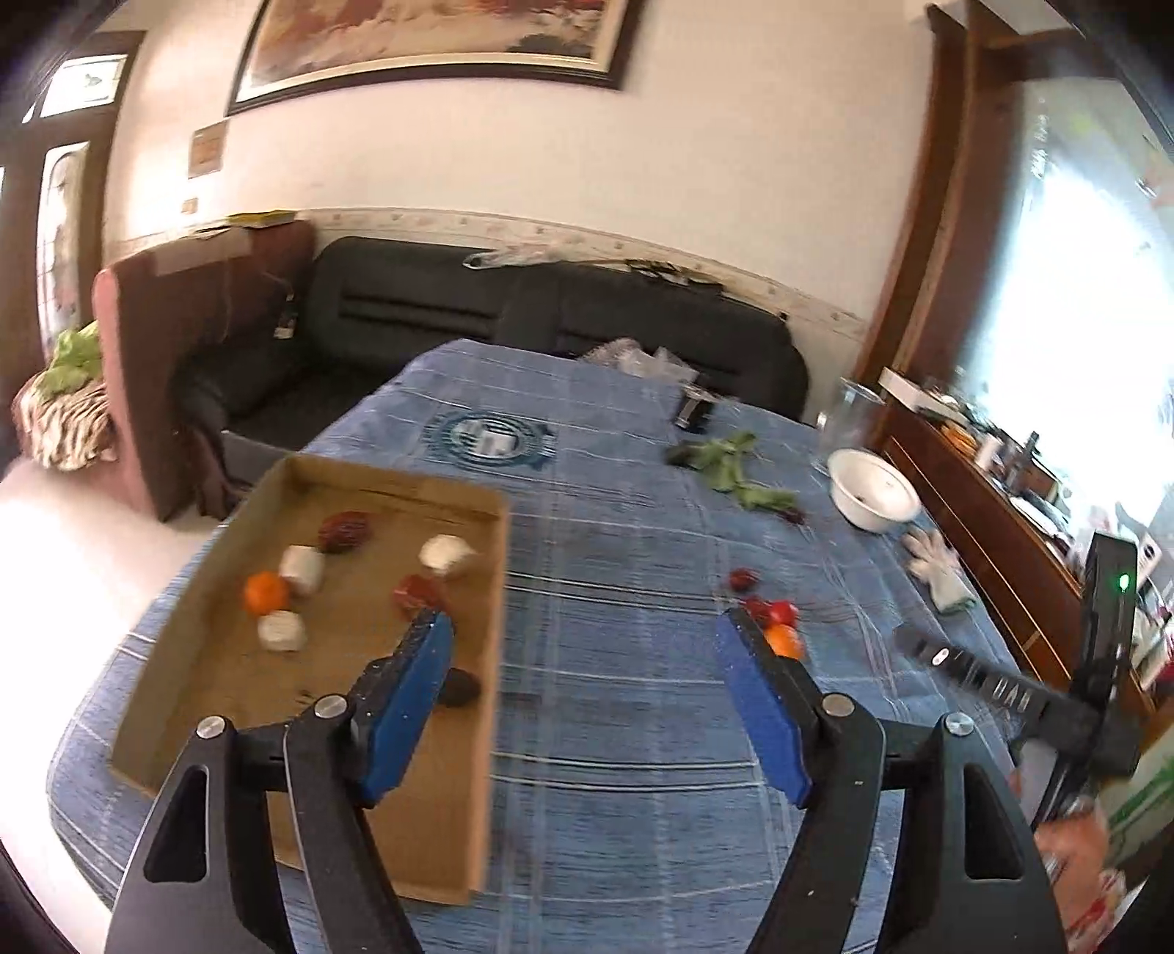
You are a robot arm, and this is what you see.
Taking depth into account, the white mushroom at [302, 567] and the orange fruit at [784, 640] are 14.1 inches apart.
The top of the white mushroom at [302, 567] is 1.4 inches above the table.
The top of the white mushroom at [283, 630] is 1.1 inches above the table.
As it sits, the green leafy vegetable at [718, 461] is 0.7 inches tall.
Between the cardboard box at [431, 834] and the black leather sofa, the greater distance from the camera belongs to the black leather sofa.
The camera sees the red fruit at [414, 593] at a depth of 10.9 inches.
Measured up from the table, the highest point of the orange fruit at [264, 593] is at 1.5 inches.
